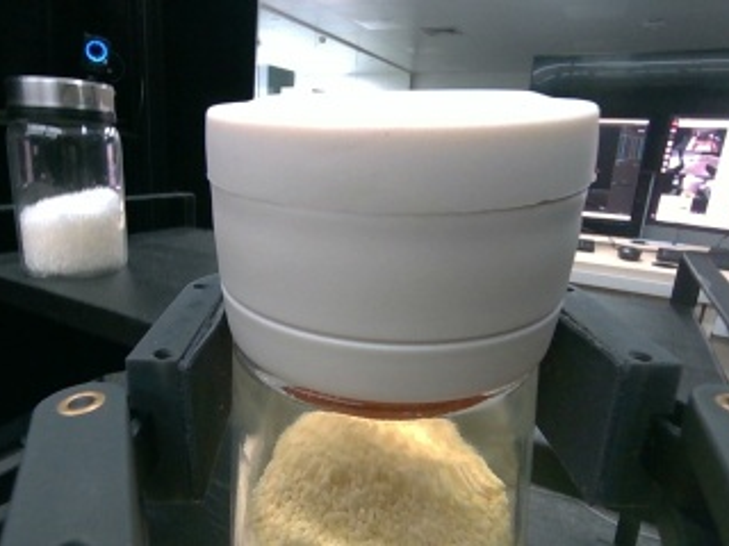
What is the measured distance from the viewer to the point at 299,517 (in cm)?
7.6

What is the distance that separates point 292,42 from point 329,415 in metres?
4.59

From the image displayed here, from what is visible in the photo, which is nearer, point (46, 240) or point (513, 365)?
point (513, 365)

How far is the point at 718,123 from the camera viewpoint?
150.9cm

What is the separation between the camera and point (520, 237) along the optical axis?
6.4 cm

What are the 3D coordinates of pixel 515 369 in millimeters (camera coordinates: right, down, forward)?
(22, 14, 75)

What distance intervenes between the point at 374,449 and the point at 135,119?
1388mm

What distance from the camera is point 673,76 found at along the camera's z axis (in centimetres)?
408.5

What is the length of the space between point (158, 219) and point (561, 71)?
4809mm

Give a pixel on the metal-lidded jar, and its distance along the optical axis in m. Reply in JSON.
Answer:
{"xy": [67, 176], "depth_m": 0.240}

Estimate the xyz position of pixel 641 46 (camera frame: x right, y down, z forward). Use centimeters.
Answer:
(230.0, -189.4, 427.9)

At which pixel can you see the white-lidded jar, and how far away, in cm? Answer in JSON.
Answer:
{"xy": [402, 244], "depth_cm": 6.0}

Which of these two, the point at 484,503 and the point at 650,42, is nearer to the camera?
the point at 484,503

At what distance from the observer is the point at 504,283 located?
0.07 meters

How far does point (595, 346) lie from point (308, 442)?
4.8 cm

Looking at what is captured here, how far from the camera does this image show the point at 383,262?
6.1cm

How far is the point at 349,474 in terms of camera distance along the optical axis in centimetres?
7.3

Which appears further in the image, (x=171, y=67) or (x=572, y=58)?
(x=572, y=58)

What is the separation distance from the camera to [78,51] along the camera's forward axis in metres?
1.13
